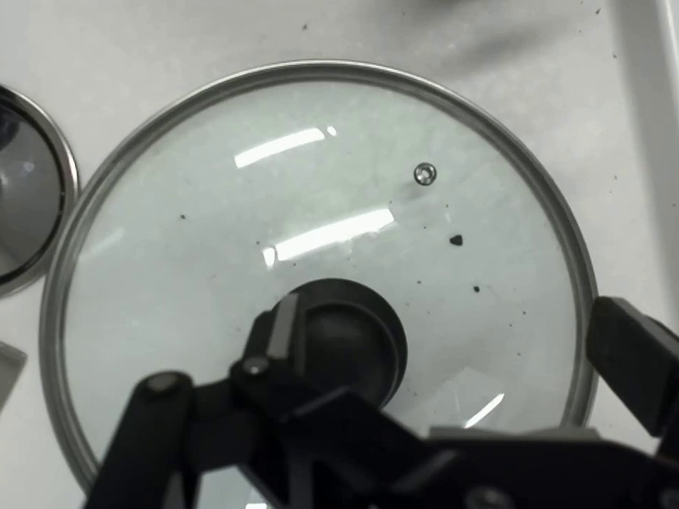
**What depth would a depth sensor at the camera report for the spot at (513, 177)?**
Seen from the camera, the spot at (513, 177) lies at a depth of 24.9 cm.

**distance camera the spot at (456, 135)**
The spot at (456, 135) has a depth from the camera of 24.9 cm.

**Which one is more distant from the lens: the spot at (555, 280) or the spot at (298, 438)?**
Of the spot at (555, 280) and the spot at (298, 438), the one sitting further away is the spot at (555, 280).

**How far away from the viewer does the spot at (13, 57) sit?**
The camera sees the spot at (13, 57) at a depth of 24.9 cm.

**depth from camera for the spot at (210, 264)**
The spot at (210, 264) has a depth from the camera of 24.6 cm.

